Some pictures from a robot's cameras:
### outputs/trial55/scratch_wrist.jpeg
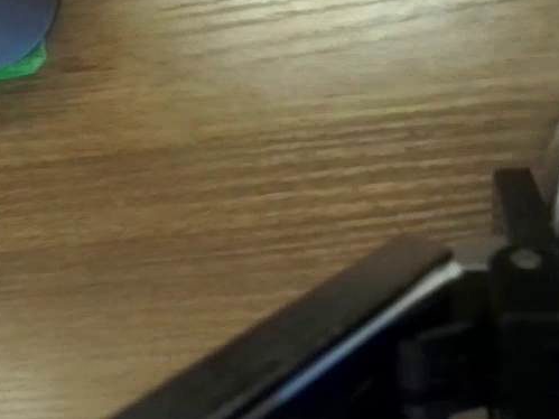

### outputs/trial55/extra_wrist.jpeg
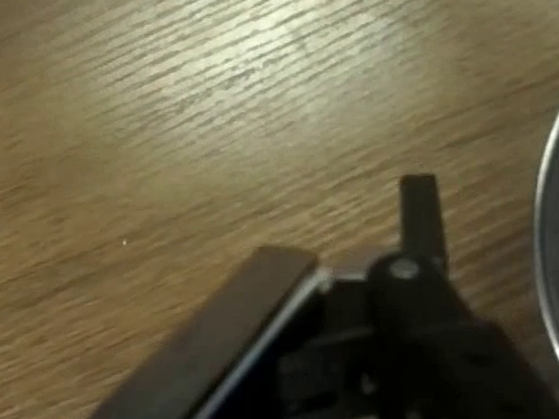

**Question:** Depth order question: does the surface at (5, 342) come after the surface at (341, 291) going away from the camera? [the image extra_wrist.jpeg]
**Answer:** Yes.

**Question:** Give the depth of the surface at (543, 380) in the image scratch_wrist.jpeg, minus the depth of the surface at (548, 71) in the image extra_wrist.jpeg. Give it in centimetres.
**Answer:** -12.8

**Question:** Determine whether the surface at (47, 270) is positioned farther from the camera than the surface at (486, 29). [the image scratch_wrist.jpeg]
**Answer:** Yes.

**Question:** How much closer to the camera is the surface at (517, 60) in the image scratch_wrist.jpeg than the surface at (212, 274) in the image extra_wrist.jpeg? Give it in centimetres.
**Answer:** 3.4

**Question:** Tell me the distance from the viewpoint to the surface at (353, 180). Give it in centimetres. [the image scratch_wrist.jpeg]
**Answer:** 22.6

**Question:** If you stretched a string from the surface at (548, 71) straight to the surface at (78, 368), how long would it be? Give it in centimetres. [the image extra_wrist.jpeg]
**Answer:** 16.1

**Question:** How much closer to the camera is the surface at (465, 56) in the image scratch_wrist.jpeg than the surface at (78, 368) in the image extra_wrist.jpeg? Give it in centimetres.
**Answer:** 4.1

